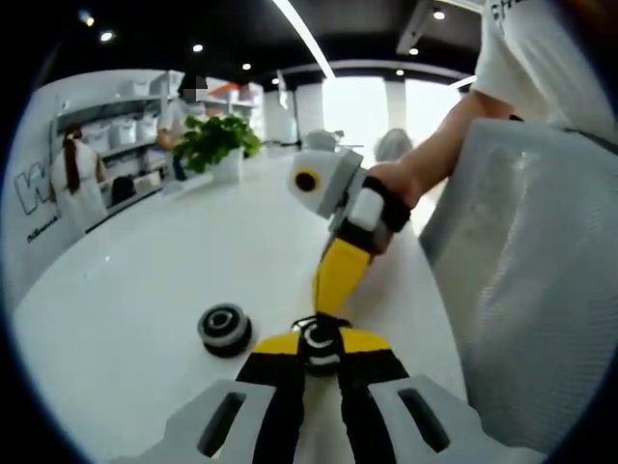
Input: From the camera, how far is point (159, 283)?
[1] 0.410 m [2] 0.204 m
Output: [2] 0.204 m
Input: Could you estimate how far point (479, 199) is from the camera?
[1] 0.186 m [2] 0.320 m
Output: [1] 0.186 m
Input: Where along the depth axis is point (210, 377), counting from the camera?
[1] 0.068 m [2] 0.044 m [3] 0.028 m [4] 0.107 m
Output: [4] 0.107 m
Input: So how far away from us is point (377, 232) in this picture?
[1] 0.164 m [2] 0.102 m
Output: [1] 0.164 m
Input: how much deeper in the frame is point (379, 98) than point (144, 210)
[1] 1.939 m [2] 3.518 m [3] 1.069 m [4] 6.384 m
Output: [2] 3.518 m
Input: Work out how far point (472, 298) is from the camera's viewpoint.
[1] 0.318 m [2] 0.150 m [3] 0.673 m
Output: [2] 0.150 m
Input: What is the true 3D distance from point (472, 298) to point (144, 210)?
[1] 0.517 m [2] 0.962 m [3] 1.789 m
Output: [2] 0.962 m
